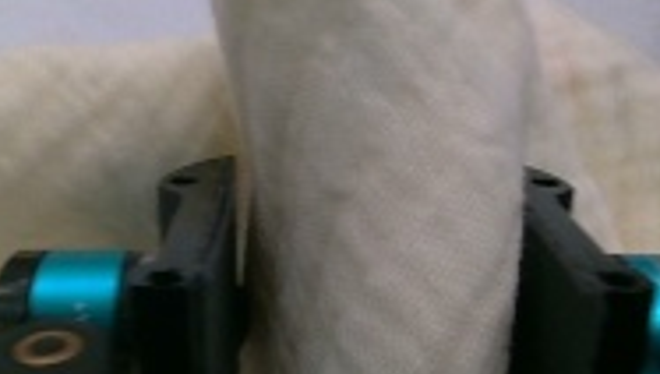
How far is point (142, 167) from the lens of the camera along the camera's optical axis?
0.12m

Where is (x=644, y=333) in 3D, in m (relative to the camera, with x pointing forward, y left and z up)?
(0.075, -0.030, -0.014)

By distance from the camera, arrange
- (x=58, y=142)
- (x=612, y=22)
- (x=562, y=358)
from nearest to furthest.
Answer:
(x=562, y=358) → (x=58, y=142) → (x=612, y=22)

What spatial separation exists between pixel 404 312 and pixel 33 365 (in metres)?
0.04

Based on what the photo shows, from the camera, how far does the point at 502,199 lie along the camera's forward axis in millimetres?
89

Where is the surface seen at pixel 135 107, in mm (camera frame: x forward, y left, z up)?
(118, 31, 12)

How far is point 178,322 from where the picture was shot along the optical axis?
7.5 centimetres

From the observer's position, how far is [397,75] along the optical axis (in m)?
0.09

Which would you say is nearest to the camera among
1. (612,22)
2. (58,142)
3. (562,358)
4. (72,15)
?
(562,358)

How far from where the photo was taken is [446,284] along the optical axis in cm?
8.5

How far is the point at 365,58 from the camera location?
90mm

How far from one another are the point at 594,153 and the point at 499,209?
6.5 centimetres

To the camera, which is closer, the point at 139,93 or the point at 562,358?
the point at 562,358

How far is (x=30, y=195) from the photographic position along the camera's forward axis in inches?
4.63

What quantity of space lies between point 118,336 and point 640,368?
52 millimetres

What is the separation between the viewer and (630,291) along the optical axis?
0.07 m

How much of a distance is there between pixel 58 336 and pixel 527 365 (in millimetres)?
50

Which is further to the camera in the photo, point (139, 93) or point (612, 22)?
point (612, 22)

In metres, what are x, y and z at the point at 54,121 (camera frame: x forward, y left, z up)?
(0.117, 0.043, 0.010)

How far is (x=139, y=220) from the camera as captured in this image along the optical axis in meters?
0.12

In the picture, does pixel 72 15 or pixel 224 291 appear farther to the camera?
pixel 72 15

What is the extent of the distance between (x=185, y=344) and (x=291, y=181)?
25mm
